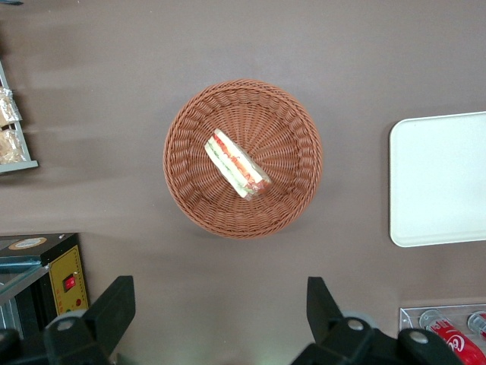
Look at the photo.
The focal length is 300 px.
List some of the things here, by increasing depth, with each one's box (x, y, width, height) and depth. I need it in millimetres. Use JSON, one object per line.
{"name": "plastic wrapped bread", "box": [204, 129, 68, 71], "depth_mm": 483}
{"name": "black and yellow machine", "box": [0, 233, 90, 104], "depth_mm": 519}
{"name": "plastic wrapped bread", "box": [0, 129, 27, 35], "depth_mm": 564}
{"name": "brown wicker basket", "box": [163, 80, 160, 159], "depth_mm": 568}
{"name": "light gray rack", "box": [0, 62, 38, 112], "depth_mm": 575}
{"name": "white tray", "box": [390, 112, 96, 135], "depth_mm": 590}
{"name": "red soda can", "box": [419, 309, 67, 56], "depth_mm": 648}

